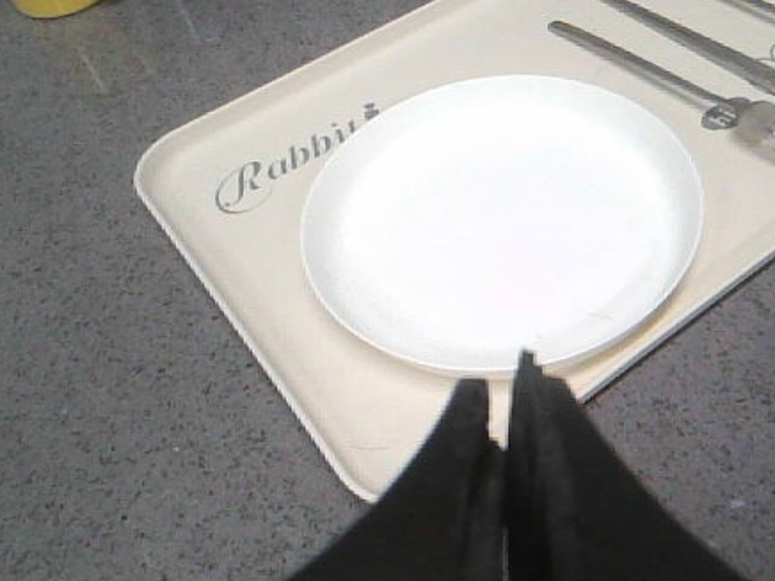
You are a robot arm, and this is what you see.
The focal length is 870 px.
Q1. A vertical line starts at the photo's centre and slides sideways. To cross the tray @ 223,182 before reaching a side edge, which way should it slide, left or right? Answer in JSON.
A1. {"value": "left"}

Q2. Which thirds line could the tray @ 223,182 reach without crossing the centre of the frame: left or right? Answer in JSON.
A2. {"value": "left"}

